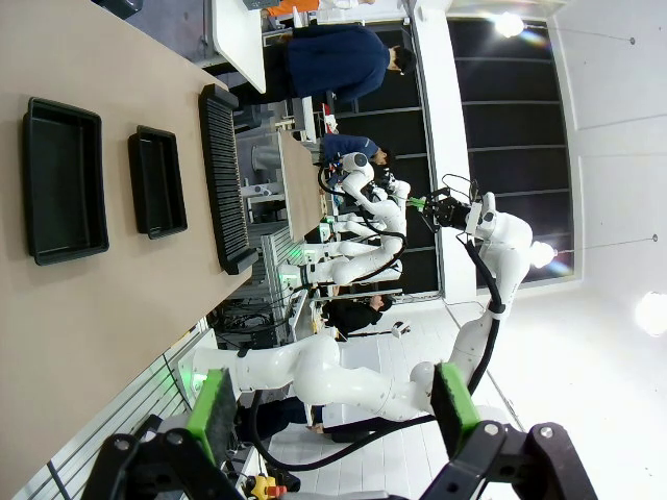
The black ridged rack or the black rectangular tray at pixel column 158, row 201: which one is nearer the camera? black rectangular tray
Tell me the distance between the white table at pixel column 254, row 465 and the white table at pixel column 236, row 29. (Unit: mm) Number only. 1528
